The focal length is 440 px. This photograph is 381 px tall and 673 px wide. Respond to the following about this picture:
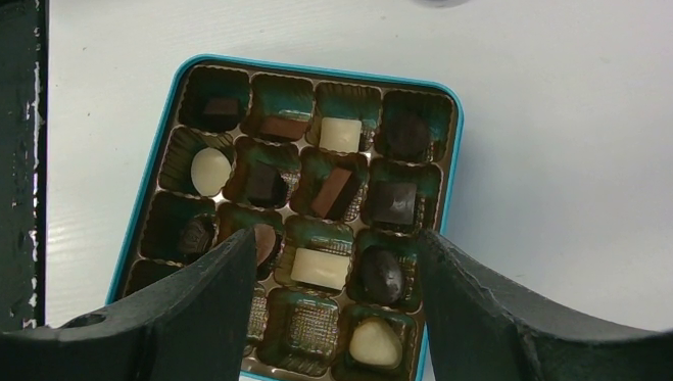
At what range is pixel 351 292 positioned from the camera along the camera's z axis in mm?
261

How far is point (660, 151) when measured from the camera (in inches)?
11.30

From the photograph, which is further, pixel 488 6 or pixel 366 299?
pixel 488 6

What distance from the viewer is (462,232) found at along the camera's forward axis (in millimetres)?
293

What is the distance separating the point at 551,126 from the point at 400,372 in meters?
0.19

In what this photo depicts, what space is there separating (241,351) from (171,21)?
0.32m

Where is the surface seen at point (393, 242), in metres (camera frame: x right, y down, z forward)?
(0.034, 0.031, 0.266)

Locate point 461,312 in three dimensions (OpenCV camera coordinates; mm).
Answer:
(27, 26, 95)

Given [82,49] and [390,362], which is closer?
[390,362]

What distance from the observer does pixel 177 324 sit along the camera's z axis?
78mm

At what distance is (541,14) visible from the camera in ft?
1.05

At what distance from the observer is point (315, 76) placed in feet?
0.88

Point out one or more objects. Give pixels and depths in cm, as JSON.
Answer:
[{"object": "teal box", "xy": [318, 70], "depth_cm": 26.6}]

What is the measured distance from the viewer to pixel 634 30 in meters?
0.31

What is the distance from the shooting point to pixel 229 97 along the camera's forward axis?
30.2cm

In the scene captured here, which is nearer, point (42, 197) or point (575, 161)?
point (575, 161)

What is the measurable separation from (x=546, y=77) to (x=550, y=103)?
0.02m
